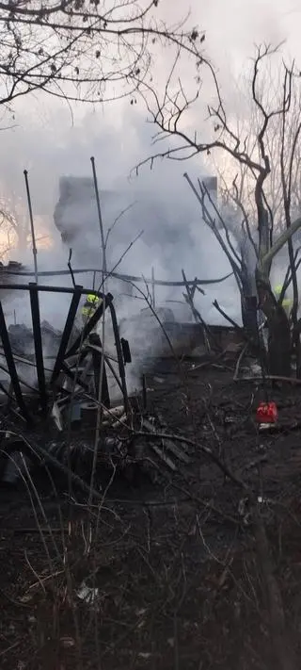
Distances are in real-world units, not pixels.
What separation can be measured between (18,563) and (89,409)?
2206 millimetres

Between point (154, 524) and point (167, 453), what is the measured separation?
144cm

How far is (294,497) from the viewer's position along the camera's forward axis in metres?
3.55

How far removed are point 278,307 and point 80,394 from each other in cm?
480

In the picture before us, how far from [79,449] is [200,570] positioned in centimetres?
179

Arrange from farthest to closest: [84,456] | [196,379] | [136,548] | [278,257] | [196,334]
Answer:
[278,257], [196,334], [196,379], [84,456], [136,548]

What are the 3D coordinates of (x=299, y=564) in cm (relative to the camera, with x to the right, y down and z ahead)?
(67, 104, 301)

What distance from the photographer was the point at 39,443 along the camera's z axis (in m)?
5.02

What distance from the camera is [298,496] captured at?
353 cm

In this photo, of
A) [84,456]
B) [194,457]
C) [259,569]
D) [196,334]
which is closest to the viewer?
[259,569]

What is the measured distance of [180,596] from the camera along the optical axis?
119 inches

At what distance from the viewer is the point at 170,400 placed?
8398 mm

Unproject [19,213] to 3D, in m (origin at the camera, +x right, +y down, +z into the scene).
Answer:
(-8.43, -7.79, 42.81)

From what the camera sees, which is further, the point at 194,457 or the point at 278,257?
the point at 278,257

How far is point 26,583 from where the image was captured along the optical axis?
3465 mm

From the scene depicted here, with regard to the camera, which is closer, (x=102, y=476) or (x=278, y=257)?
(x=102, y=476)

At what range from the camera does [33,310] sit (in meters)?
5.17

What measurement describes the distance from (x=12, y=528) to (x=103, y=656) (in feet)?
5.96

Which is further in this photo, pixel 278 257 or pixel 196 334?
pixel 278 257

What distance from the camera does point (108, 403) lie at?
19.3ft

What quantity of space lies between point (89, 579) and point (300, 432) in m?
3.74

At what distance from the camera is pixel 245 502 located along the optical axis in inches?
139

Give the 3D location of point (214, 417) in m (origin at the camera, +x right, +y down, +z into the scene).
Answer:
(0.59, 0.76, 6.09)
